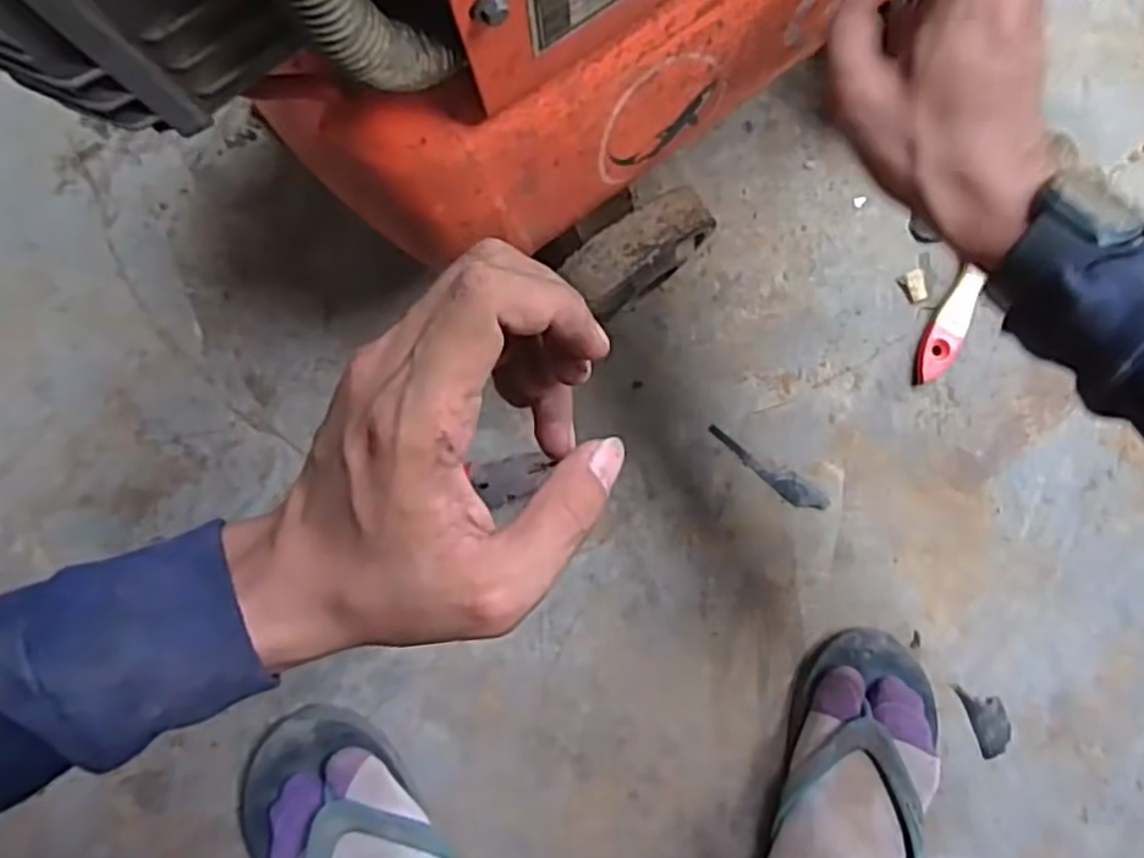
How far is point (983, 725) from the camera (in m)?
0.59
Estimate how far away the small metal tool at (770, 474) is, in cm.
57.6
